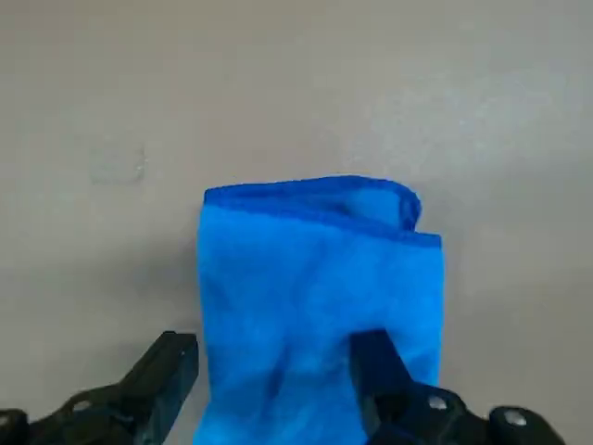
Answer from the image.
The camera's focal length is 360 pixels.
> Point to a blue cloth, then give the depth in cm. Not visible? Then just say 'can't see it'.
column 321, row 306, 14.3 cm
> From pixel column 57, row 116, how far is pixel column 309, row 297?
16.0 cm
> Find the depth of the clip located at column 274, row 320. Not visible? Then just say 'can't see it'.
can't see it
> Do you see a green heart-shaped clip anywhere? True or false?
False
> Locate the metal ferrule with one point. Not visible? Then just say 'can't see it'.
can't see it
